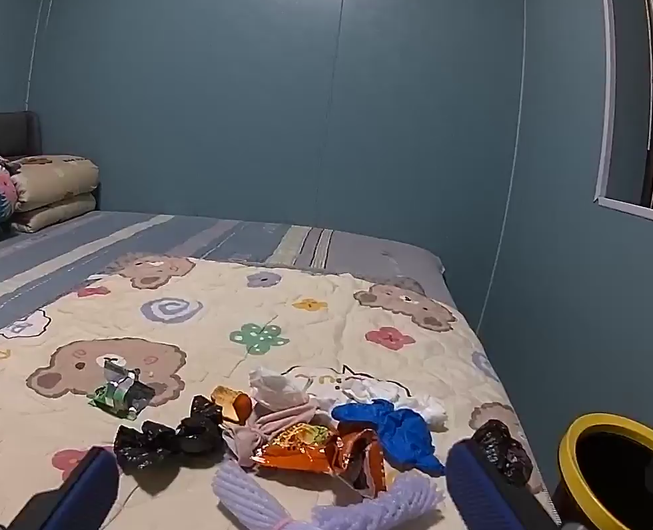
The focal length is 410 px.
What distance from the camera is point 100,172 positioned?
199.5cm

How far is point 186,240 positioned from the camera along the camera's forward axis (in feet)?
4.81

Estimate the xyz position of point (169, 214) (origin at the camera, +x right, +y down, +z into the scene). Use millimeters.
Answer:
(-799, -279, 2006)

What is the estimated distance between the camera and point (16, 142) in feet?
5.99

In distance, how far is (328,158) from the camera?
1.86 metres

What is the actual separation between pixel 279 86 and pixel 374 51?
473 millimetres

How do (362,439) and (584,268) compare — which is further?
(584,268)

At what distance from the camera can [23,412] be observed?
372 millimetres

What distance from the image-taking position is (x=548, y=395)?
1065 millimetres

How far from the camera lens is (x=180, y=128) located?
6.227 feet

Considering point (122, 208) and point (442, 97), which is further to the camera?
point (122, 208)

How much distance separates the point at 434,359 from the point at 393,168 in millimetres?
1334

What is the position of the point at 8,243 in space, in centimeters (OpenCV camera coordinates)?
(-121.5, -14.0, 124.5)

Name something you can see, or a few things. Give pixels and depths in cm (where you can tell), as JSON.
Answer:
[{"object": "blue glove", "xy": [402, 433], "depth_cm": 42.4}, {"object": "green wrapper", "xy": [122, 393], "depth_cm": 41.7}, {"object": "orange wrapper", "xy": [314, 450], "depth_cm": 36.8}, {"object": "purple foam net", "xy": [314, 521]}]

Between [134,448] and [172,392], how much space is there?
0.478ft

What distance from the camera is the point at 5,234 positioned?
131.9 cm

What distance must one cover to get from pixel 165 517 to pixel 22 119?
255.3 centimetres

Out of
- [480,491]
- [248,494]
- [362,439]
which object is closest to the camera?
[480,491]
